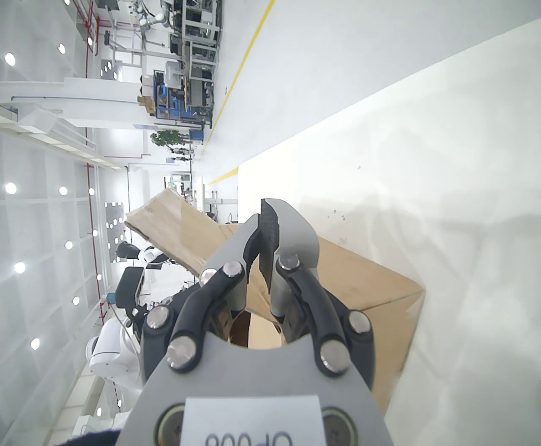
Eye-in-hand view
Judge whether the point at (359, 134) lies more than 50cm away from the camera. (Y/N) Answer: N
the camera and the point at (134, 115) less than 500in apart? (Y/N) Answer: Y
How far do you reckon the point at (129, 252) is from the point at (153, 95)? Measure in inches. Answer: 208.0in
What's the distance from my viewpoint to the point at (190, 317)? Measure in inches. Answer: 2.6in
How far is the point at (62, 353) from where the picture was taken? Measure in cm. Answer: 502.4cm
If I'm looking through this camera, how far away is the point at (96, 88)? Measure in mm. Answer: 5092mm
